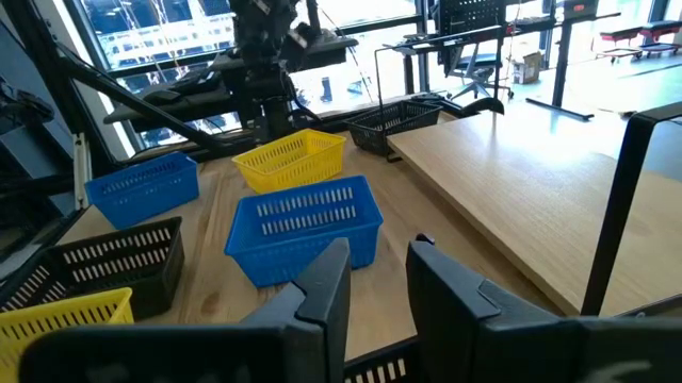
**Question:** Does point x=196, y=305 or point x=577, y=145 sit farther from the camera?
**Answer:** Point x=577, y=145

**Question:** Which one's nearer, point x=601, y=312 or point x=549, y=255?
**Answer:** Point x=601, y=312

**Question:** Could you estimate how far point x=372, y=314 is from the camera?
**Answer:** ~30.5 cm

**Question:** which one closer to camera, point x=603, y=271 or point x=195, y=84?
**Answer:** Point x=603, y=271

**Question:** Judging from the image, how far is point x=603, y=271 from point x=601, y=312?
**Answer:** ~5.1 cm

